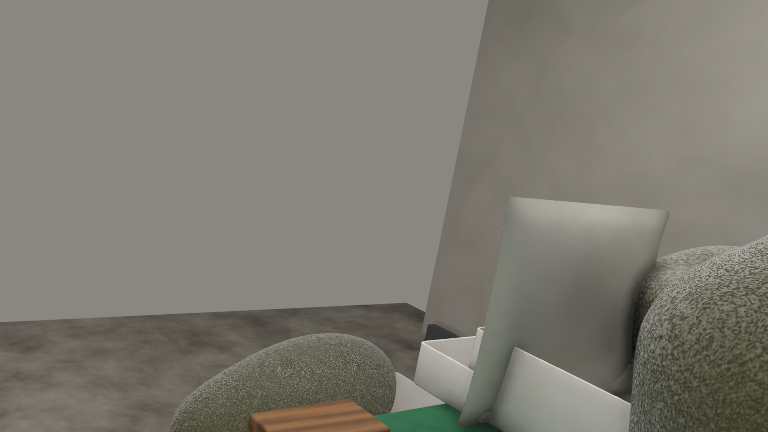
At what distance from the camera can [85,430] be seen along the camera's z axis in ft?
8.93

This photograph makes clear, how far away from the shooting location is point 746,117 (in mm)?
3093

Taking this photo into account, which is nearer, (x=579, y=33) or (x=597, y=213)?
(x=597, y=213)

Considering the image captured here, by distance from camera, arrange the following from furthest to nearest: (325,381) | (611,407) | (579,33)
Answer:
1. (579,33)
2. (325,381)
3. (611,407)

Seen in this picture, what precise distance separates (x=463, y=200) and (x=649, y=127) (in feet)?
4.02

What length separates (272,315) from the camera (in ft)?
14.54

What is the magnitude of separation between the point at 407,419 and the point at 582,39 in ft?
9.12

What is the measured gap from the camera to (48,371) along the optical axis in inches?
123.65

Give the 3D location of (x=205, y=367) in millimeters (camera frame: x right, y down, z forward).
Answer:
(-848, 719, 3489)

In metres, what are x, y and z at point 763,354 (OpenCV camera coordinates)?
(0.453, 0.165, 0.876)

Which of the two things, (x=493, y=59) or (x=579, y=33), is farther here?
(x=493, y=59)

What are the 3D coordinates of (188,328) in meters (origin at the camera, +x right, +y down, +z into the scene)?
(-1.052, 0.606, 3.954)

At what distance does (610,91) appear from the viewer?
141.73 inches

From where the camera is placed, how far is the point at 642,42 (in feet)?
11.41

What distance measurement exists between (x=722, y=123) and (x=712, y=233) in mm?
477

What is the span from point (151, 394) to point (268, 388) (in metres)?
1.22

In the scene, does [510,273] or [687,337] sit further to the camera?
[510,273]

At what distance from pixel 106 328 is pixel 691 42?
3131mm

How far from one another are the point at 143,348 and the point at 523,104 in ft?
7.69

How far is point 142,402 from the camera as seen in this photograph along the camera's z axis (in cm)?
302.2

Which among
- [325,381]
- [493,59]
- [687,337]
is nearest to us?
[687,337]

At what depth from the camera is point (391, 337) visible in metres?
4.44

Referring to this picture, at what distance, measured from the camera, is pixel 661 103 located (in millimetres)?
3391
